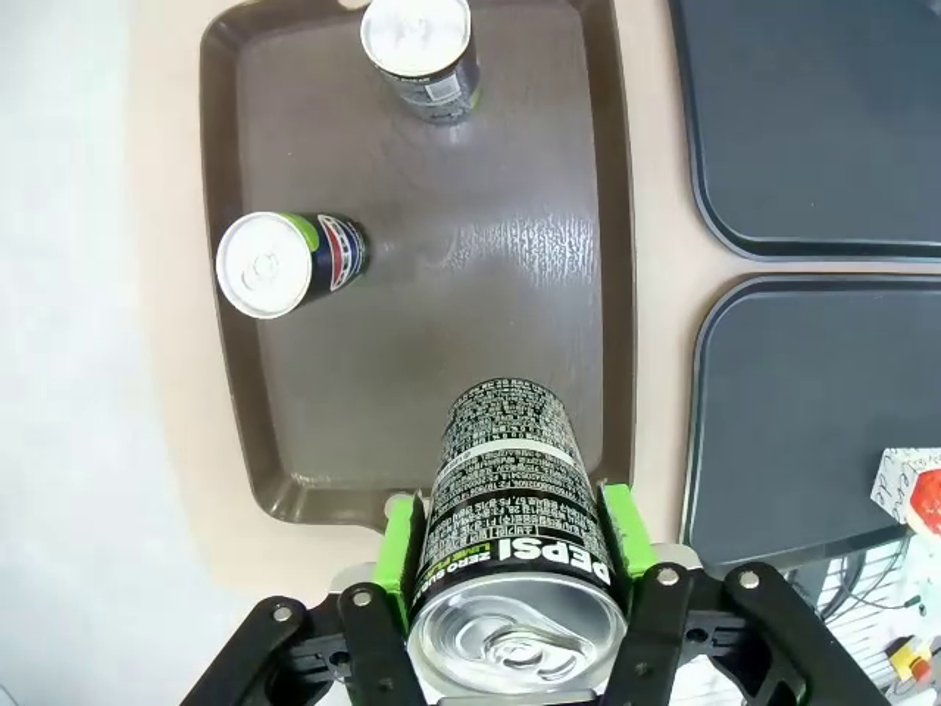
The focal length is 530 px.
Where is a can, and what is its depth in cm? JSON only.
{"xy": [518, 614], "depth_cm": 10.4}
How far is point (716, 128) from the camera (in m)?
0.33
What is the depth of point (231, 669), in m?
0.08
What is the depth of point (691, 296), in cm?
36.0
